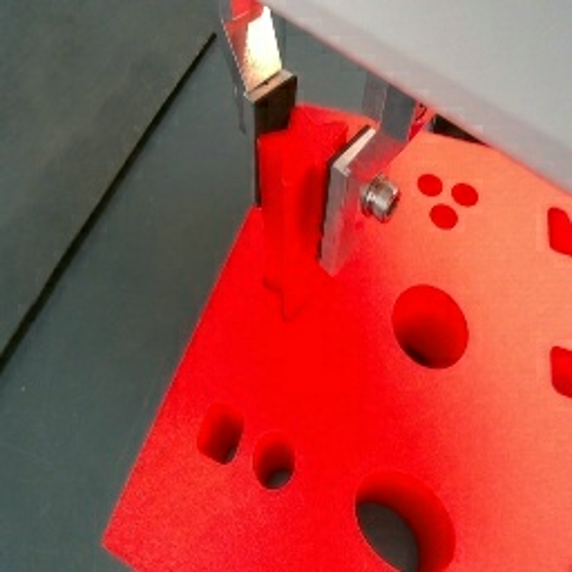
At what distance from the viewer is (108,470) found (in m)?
0.194

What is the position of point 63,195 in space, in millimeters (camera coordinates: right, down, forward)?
(-163, -53, 262)

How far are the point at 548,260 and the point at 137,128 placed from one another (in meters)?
0.313

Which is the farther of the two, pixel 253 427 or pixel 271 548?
pixel 253 427

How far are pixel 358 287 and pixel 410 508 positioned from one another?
0.080 meters

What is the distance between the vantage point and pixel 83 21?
0.291 metres

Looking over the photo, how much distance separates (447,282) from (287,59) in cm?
27.7

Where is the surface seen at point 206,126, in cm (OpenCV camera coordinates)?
(-6.7, -11.3, 32.4)

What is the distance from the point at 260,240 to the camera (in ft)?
0.646

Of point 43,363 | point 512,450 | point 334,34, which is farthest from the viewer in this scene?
point 43,363

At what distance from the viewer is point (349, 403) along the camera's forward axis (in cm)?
15.3

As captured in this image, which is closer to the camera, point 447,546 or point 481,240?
point 447,546

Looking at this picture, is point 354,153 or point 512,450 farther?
point 512,450

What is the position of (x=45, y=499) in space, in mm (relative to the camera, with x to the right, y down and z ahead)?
(-128, 86, 189)

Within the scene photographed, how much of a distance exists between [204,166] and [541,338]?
25.1cm

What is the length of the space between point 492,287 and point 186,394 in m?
0.151

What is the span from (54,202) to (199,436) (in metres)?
0.194

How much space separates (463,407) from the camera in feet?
0.482

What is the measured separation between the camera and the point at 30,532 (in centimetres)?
18.3

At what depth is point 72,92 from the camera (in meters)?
0.277

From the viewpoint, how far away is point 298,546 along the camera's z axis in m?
0.127

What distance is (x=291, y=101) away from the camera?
0.432 ft

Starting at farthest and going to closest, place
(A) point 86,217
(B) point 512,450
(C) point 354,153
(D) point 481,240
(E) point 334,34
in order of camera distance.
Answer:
(A) point 86,217 → (D) point 481,240 → (B) point 512,450 → (C) point 354,153 → (E) point 334,34
